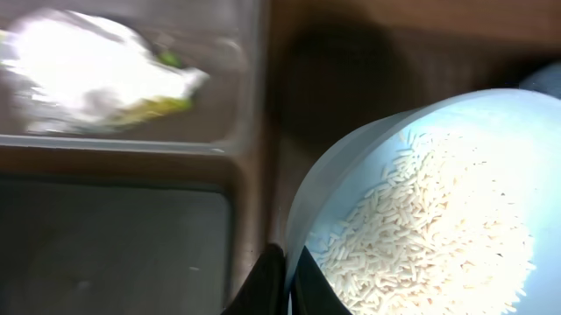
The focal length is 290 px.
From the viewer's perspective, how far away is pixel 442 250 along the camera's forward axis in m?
0.123

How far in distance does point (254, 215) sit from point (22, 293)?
206 mm

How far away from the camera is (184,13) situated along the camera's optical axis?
0.854 feet

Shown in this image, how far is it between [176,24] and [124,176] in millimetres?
147

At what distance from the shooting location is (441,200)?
4.80 inches

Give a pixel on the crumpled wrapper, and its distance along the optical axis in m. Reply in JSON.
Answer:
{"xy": [88, 60], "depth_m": 0.227}

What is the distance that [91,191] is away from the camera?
0.816 ft

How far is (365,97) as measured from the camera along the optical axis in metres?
0.267

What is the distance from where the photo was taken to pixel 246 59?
265mm

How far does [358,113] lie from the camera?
0.869 ft

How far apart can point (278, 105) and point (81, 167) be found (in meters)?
0.184

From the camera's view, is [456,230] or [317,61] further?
[317,61]

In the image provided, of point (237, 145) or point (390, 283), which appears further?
point (237, 145)

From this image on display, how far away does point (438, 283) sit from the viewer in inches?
4.80

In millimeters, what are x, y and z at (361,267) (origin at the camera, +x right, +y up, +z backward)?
(33, -46, -118)

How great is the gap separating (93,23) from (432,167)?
282 millimetres

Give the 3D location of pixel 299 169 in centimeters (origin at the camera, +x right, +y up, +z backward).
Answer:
(1.5, -1.0, -25.9)

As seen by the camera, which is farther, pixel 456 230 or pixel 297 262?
pixel 456 230
